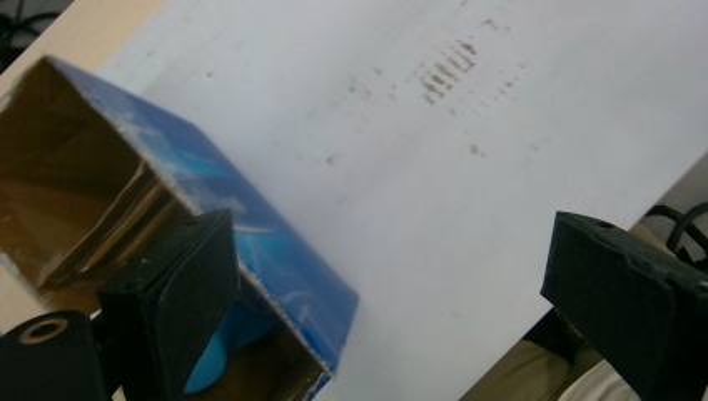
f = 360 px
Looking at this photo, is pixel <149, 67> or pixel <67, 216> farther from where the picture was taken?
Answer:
pixel <149, 67>
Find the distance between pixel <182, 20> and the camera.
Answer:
38.0 cm
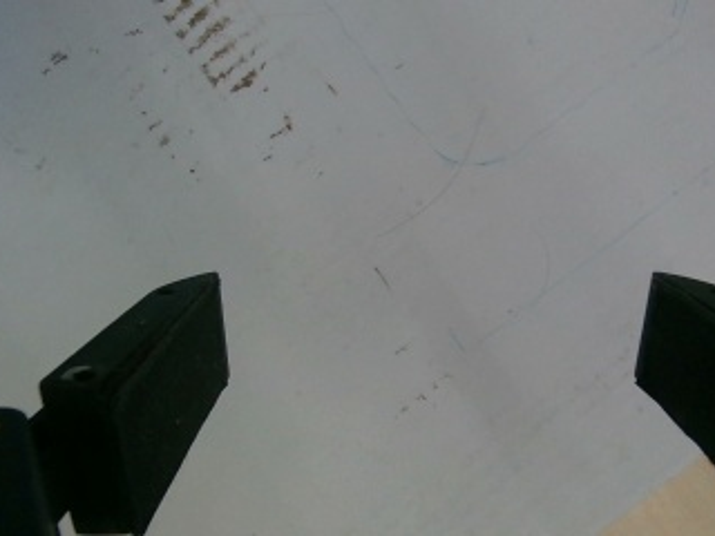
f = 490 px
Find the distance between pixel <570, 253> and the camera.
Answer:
25.9 cm
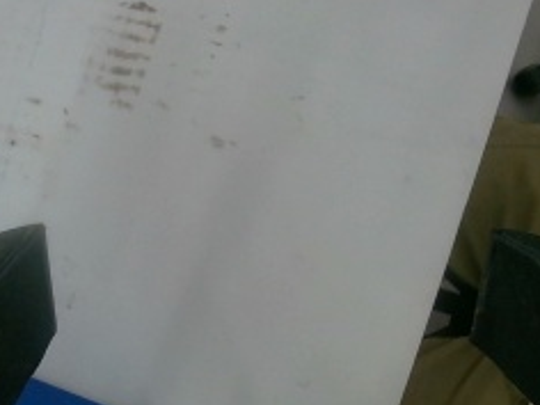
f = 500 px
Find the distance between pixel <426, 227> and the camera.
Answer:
32.9 cm
